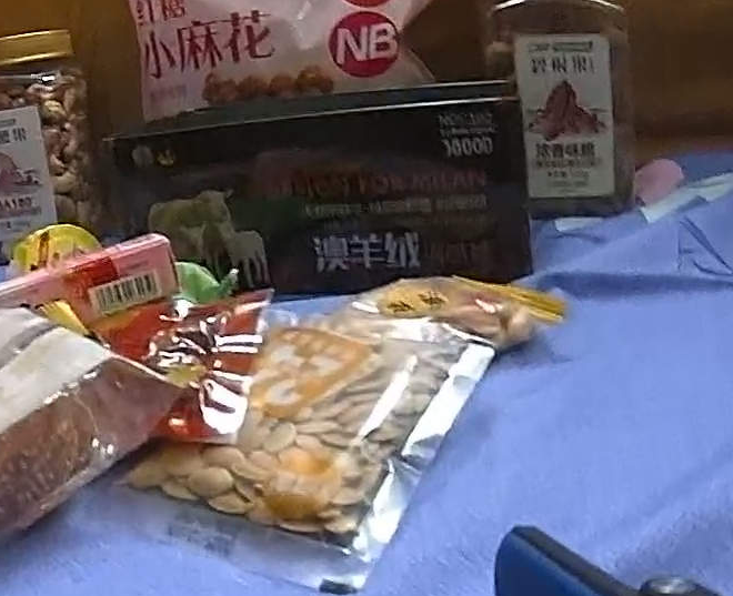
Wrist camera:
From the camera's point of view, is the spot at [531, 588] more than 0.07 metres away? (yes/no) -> Yes
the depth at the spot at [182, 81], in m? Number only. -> 0.518
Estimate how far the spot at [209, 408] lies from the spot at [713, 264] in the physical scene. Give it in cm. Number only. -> 25.8
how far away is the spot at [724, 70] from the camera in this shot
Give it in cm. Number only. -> 56.7
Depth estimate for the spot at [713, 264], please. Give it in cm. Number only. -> 37.3
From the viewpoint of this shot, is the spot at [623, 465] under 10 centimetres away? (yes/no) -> No
